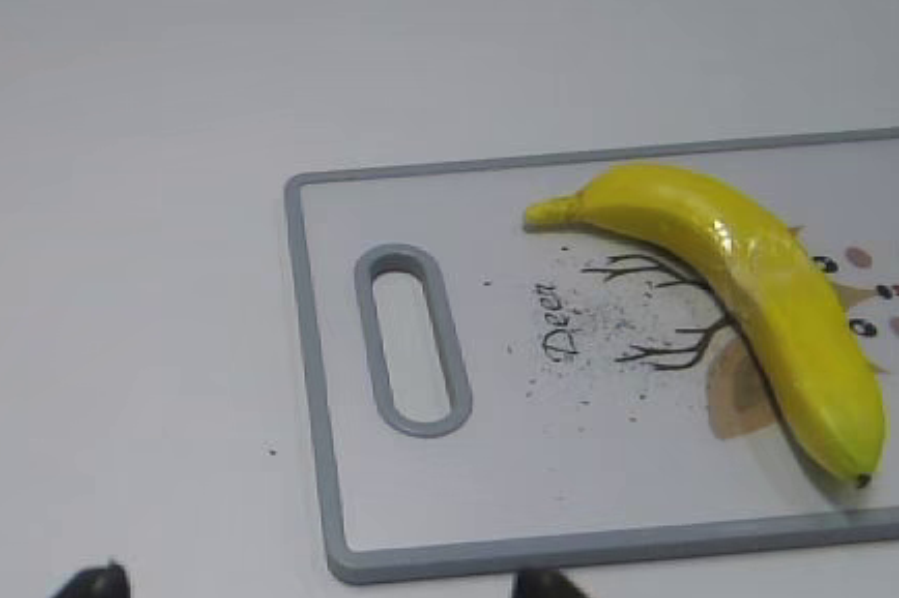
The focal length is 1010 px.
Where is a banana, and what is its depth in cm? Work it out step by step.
Position in the image: (692, 214)
Endpoints: (596, 177), (883, 411)
Apparent size = √((883 - 596)² + (411 - 177)²) = 370 px
Real size ≈ 16.1 cm
Distance = focal length · real size / apparent size = 1010 · 16.1 / 370 = 43.9 cm
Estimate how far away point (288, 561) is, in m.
0.379
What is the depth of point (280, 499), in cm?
39.6
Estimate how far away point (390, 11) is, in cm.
61.6
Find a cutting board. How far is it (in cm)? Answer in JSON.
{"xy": [605, 427], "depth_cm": 40.9}
